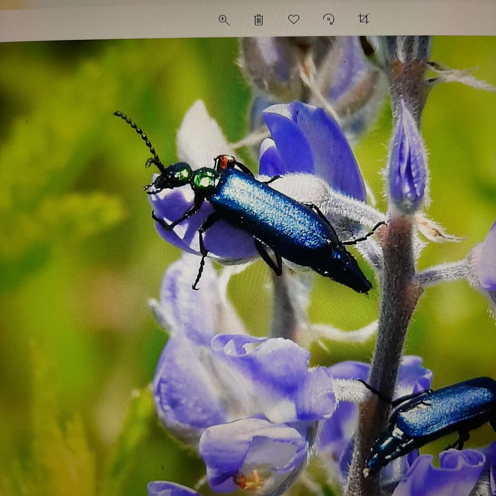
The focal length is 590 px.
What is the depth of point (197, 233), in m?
0.034
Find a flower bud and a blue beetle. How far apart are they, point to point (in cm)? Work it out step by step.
Flower bud: pixel (407, 163), depth: about 3.4 cm
Blue beetle: pixel (261, 217), depth: about 3.3 cm
Gap in the image plane: about 0.9 cm
Depth gap = 3.4 - 3.3 = 0.1 cm
Straight-line distance = sqrt(gap in the image plane^2 + depth gap^2) = sqrt(0.9^2 + 0.1^2) = 0.9 cm
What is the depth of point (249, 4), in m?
0.035
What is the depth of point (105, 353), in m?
0.034
